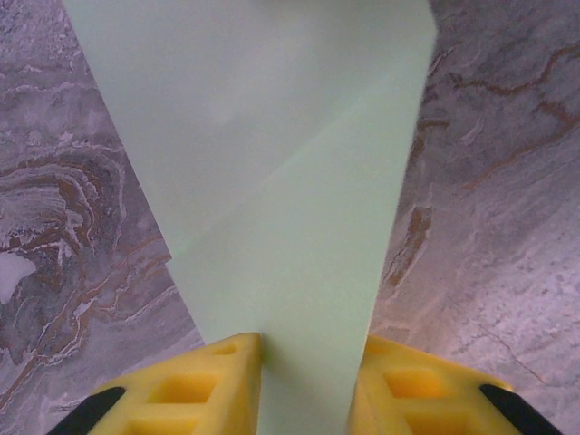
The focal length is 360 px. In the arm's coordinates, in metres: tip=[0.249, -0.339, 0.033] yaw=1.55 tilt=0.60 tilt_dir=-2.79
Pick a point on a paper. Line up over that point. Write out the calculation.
Paper: pixel (265, 115)
Spot straight below the gripper: (299, 351)
Gap right in the image ≈ -0.013 m
Gap up in the image ≈ 0.070 m
Image right, in the arm's axes = (cos(yaw), sin(yaw)) = (cos(1.55), sin(1.55)) = (0.021, 1.000)
Image up, in the arm's axes = (-sin(yaw), cos(yaw)) = (-1.000, 0.021)
Move = gap right × image right + gap up × image up = -0.013 × (0.021, 1.000) + 0.070 × (-1.000, 0.021) = (-0.070, -0.012) m
New position = tip + move = (0.249, -0.339) + (-0.070, -0.012) = (0.179, -0.351) m
Distance to move = √((-0.070)² + (-0.012)²) = 0.071 m
Lined up before the move (within 0.02 m)? 0.071 ≥ 0.02, so no
